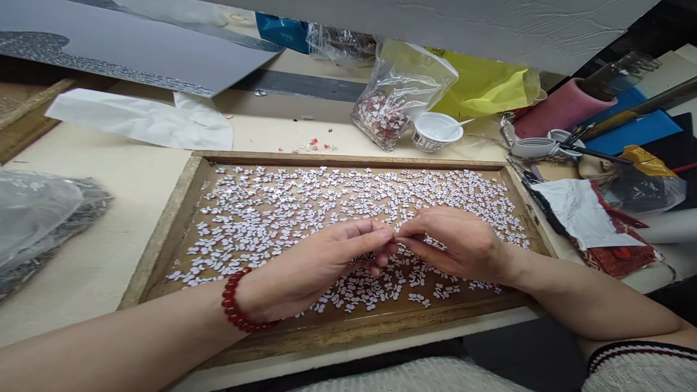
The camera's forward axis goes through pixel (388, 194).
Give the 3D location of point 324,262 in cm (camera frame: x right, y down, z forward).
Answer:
(-4.5, 6.3, 12.1)

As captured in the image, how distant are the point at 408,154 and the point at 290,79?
1.031ft

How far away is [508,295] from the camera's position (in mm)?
217

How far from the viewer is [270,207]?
0.708ft

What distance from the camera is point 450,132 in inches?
12.25

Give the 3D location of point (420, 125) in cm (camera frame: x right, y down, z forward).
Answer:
(6.0, -16.9, 31.4)

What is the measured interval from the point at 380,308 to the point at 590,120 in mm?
575

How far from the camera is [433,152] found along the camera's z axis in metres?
0.33

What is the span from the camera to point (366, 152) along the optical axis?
29.2cm

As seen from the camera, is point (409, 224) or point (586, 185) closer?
point (409, 224)

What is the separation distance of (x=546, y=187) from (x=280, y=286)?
0.41m

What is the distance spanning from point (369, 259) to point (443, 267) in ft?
0.25

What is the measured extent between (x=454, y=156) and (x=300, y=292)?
0.34 meters

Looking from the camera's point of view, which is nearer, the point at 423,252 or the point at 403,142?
the point at 423,252

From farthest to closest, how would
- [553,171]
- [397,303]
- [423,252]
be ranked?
[553,171] > [397,303] > [423,252]

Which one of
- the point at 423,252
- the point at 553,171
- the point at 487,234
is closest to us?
the point at 487,234

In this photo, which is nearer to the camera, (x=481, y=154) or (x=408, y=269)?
(x=408, y=269)

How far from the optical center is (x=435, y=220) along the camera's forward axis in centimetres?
13.6

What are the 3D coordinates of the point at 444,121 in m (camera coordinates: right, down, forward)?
(0.100, -0.172, 0.304)

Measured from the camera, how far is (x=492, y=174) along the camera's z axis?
324mm

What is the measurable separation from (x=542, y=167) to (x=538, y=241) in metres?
0.21

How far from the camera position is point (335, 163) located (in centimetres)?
25.3

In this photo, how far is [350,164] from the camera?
257 millimetres
